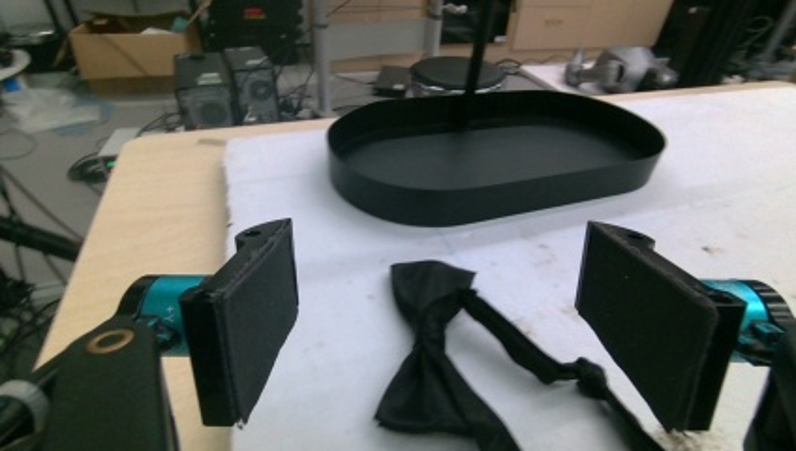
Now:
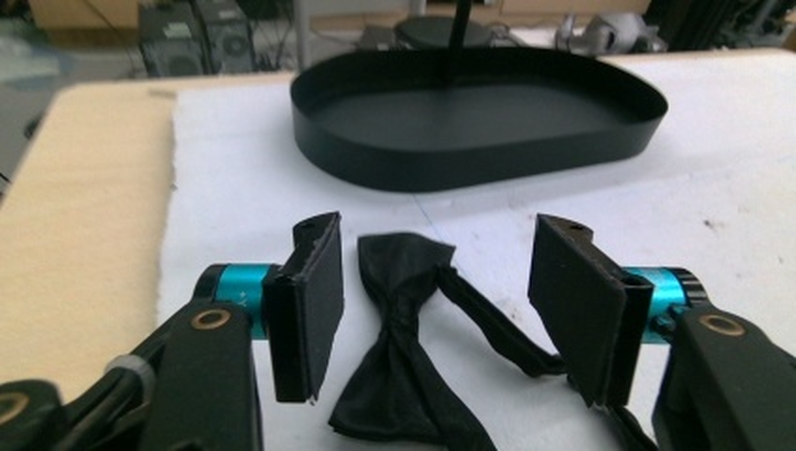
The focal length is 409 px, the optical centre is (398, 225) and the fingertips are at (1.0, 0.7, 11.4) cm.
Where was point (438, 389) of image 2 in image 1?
[465, 392]
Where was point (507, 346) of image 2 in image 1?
[525, 357]
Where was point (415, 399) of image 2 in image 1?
[446, 399]
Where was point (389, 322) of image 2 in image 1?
[421, 336]
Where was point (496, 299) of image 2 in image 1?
[513, 318]
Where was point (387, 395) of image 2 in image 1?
[422, 396]
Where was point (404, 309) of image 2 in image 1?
[433, 325]
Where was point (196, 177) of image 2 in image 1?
[247, 216]
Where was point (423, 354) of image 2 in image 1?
[451, 363]
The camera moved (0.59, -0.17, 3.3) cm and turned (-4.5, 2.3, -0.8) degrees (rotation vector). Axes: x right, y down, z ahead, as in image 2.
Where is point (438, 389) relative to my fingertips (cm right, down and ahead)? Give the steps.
Match in image 1: (465, 392)
Lens distortion: small
Corrected for the turn = (465, 392) rotated by (4.5, -2.3, 0.8) degrees = (445, 356)
Disparity in y = 356 - 389 = -33 px
Pixels from centre = 356 - 225 = 131 px
Depth = (focal length · move down - pixels from centre · move ahead) / disparity = (409 · (-0.17) - 131 · 3.3) / (-33) = (-69.53 - 432.3) / (-33) = -501.83 / (-33) = 15.2 cm
Right of the camera = (x - centre x) · depth / focal length = (438 - 398) · 15.2 / 409 = 1.5 cm
Down from the camera = (y - centre y) · depth / focal length = (389 - 225) · 15.2 / 409 = 6.1 cm
From the fingertips = (right, down, depth) - fingertips = (1.5, 6.1, 15.2) - (1.0, 0.7, 11.4) = (0.5, 5.4, 3.8) cm
Between the fingers? no
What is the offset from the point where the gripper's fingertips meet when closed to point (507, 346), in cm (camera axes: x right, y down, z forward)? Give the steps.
Match in image 1: (525, 357)
Lens distortion: small
Corrected for the turn = (525, 357) rotated by (4.5, -2.3, 0.8) degrees = (503, 323)
Disparity in y = 323 - 346 = -23 px
Pixels from centre = 323 - 225 = 98 px
Depth = (focal length · move down - pixels from centre · move ahead) / disparity = (409 · (-0.17) - 98 · 3.3) / (-23) = (-69.53 - 323.4) / (-23) = -392.93 / (-23) = 17.1 cm
Right of the camera = (x - centre x) · depth / focal length = (507 - 398) · 17.1 / 409 = 4.6 cm
Down from the camera = (y - centre y) · depth / focal length = (346 - 225) · 17.1 / 409 = 5.1 cm
From the fingertips = (right, down, depth) - fingertips = (4.6, 5.1, 17.1) - (1.0, 0.7, 11.4) = (3.6, 4.4, 5.7) cm
Between the fingers? no
